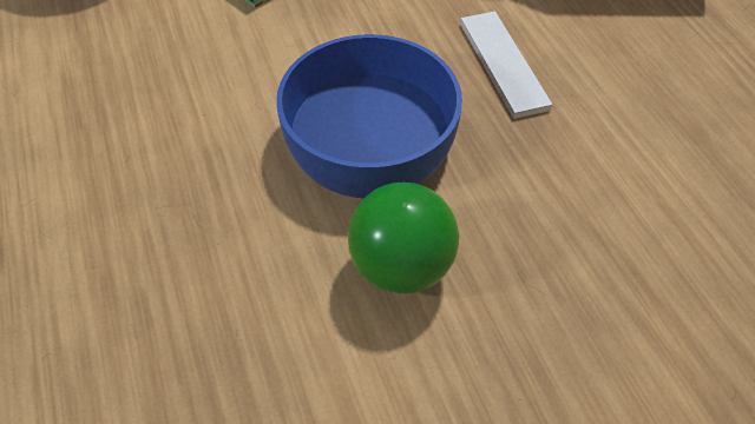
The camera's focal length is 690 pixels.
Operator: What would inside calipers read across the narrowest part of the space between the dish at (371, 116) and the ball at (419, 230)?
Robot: 1.1 cm
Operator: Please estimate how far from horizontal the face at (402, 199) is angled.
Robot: 8°
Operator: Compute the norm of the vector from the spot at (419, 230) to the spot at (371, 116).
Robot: 10.2 cm
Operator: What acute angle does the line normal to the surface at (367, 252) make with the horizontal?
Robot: 27°
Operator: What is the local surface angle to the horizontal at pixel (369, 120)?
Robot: 0°
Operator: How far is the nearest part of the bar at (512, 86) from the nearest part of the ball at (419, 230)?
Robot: 8.5 cm
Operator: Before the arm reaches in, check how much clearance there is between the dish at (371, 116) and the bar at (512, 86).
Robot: 3.3 cm
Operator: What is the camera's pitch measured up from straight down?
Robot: 36°
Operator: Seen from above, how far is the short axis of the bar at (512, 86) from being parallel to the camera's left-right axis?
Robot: 17°
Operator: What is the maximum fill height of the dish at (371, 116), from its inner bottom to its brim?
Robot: 2.3 cm
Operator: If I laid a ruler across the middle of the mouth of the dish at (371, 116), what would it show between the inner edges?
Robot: 8.1 cm
